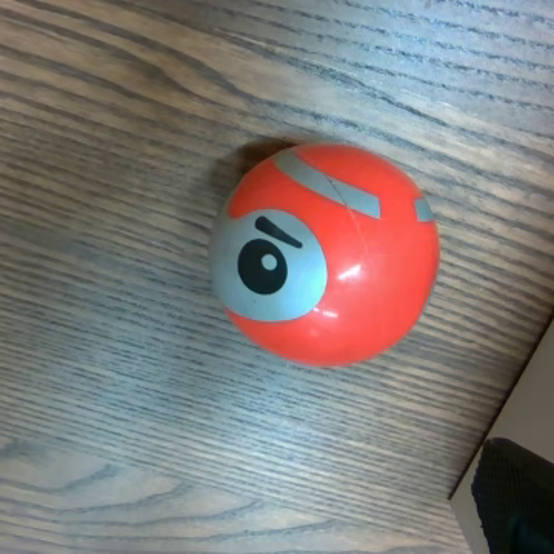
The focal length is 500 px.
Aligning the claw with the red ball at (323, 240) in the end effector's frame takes 0.02 metres to the right and 0.03 metres up.
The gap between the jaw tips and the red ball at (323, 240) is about 0.05 metres.
